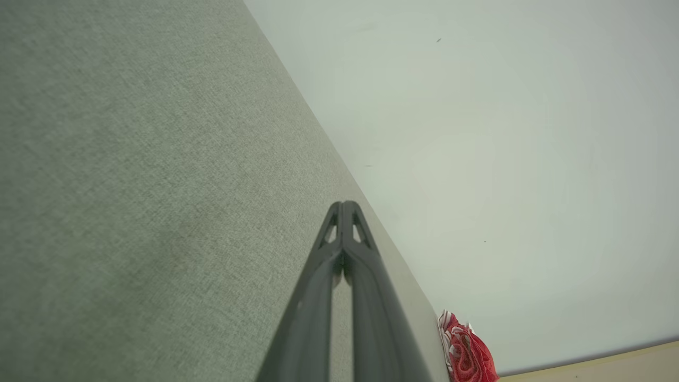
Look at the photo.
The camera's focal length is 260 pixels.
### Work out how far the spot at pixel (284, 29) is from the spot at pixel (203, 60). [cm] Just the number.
33.0

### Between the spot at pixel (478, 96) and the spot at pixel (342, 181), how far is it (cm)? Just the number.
33.8

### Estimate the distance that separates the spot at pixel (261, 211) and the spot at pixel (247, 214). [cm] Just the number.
1.4

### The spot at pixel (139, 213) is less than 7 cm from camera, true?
no

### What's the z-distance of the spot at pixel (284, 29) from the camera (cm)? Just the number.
47.1

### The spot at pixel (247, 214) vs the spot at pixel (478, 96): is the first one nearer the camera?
yes

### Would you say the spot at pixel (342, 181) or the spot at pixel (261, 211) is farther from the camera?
spot at pixel (342, 181)

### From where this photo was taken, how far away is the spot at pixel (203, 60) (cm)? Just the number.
19.9

